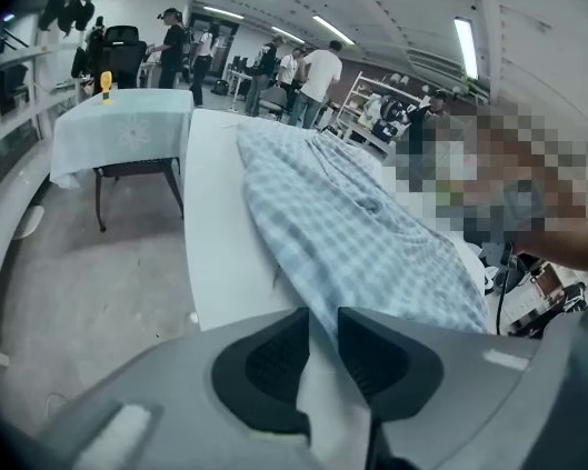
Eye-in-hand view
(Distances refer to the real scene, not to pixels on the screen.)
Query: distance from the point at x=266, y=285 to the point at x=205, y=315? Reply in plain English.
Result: Measured in 3D, the distance from the point at x=266, y=285 to the point at x=205, y=315 is 49 mm.
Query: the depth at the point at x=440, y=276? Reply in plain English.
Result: From the viewpoint of this photo, the point at x=440, y=276 is 206 mm away.
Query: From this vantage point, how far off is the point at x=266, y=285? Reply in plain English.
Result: The point at x=266, y=285 lies at roughly 131 mm from the camera.
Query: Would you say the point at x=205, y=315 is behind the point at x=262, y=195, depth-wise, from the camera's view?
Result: no
